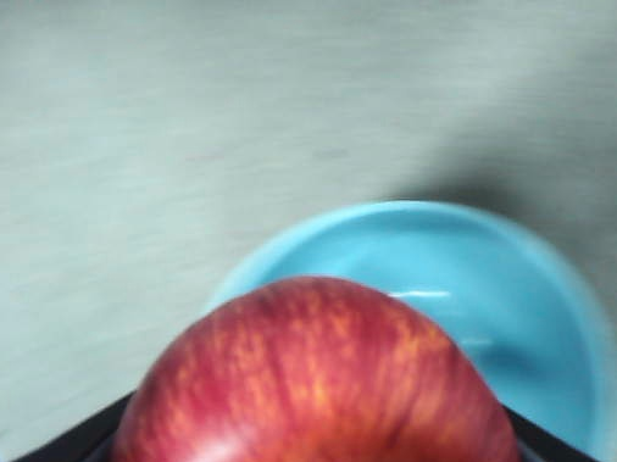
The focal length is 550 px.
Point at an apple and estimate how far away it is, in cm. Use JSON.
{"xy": [315, 408], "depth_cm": 7.4}
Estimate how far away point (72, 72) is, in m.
0.213
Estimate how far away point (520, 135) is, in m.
0.203
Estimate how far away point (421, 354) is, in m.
0.081
